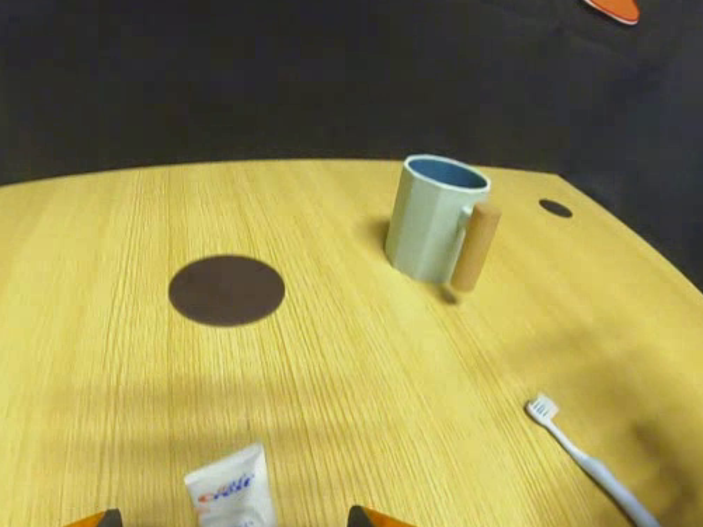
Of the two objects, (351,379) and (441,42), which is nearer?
(351,379)

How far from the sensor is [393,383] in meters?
0.255

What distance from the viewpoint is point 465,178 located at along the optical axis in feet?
1.134

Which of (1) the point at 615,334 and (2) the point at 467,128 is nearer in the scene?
(1) the point at 615,334

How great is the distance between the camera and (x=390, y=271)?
0.354 meters

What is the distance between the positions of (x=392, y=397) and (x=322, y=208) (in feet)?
0.776

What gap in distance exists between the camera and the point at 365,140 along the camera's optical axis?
545mm

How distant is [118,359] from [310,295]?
5.48 inches

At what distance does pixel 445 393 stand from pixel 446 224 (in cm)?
13.6

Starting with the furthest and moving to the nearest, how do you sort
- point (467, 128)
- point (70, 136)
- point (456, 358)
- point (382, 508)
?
point (467, 128) > point (70, 136) > point (456, 358) > point (382, 508)

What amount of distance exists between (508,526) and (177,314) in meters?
0.246

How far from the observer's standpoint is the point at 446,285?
35.2 centimetres

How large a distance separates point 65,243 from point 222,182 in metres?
0.180

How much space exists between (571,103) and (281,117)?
39.4cm

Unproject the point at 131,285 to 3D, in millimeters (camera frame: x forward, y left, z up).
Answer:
(288, 154, -15)

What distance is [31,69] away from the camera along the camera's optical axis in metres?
0.329

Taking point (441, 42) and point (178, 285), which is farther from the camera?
point (441, 42)

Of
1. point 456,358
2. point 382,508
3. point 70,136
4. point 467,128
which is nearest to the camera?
point 382,508

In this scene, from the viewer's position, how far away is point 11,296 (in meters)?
0.255

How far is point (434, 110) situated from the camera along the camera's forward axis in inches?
21.47

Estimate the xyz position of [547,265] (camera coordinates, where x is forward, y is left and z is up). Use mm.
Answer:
(416, -196, 4)

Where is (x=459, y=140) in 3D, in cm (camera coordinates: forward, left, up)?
(58.7, -15.5, 19.1)

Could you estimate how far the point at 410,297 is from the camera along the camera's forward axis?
0.329 meters
